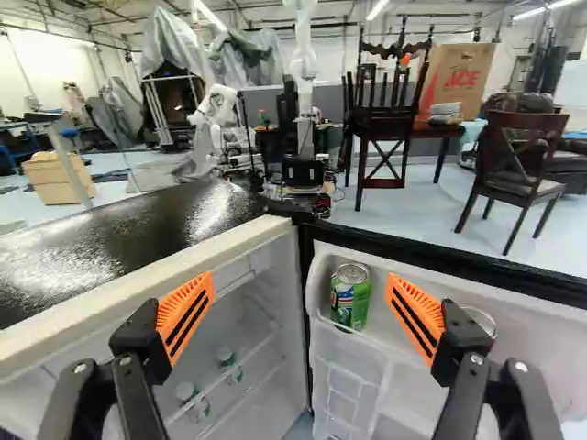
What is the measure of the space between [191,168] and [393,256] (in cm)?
370.7

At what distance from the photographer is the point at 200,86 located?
408.4 cm

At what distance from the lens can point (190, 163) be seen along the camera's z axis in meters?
3.506

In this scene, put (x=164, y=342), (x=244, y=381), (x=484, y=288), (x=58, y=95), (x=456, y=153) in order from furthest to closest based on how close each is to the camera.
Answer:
1. (x=58, y=95)
2. (x=456, y=153)
3. (x=244, y=381)
4. (x=484, y=288)
5. (x=164, y=342)

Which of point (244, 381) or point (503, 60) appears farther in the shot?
point (503, 60)

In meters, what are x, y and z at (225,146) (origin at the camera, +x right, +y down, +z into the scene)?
(-0.833, -0.888, 2.362)

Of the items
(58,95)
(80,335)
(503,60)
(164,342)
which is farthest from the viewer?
(58,95)

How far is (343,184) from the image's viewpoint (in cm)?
283.9

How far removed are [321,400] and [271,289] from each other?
0.302m

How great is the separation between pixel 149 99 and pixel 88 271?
5487 millimetres

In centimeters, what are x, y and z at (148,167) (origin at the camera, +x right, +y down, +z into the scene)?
(-260.8, -103.5, 368.4)

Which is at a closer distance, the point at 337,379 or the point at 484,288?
the point at 484,288

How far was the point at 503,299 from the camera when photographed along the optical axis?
0.906 feet

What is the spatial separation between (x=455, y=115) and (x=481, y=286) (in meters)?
2.087

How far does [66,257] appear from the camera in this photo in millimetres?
326

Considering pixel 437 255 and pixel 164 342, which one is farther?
pixel 437 255

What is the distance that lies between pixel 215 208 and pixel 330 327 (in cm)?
32.6

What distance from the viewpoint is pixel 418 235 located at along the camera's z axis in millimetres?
1795

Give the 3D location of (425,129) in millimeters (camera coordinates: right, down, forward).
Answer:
(1035, -833, 1837)

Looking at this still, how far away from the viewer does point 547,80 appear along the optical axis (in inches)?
109.14

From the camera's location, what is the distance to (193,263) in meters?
0.301

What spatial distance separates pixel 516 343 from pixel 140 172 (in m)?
4.359

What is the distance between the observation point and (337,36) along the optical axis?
509.7cm
